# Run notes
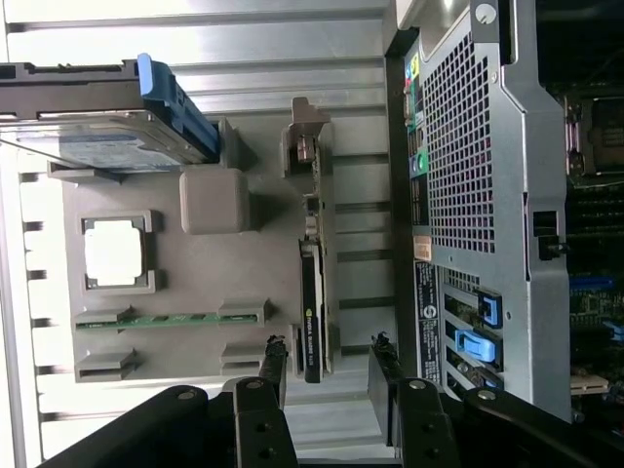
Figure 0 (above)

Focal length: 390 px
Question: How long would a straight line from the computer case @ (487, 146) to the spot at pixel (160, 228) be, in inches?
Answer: 9.6 inches

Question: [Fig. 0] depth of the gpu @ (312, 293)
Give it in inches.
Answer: 9.3 inches

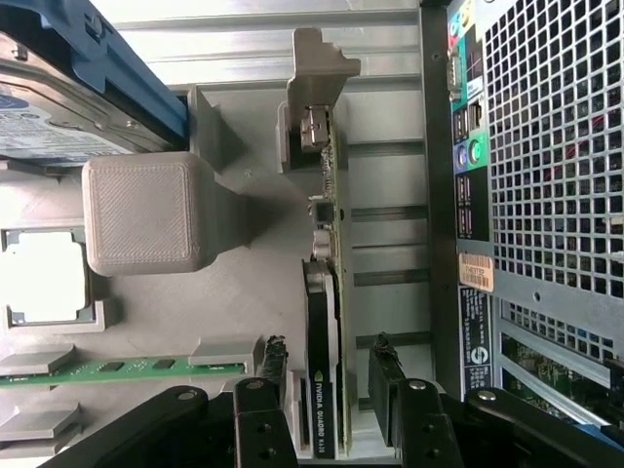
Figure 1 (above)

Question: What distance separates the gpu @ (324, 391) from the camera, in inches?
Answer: 6.2 inches

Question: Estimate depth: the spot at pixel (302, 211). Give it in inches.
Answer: 9.1 inches

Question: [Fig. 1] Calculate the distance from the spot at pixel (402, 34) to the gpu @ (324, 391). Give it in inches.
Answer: 8.2 inches

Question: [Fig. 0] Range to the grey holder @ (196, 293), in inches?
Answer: 12.2 inches

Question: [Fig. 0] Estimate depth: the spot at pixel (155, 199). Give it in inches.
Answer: 12.0 inches

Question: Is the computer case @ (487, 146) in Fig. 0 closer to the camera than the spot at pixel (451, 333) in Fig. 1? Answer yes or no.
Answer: yes

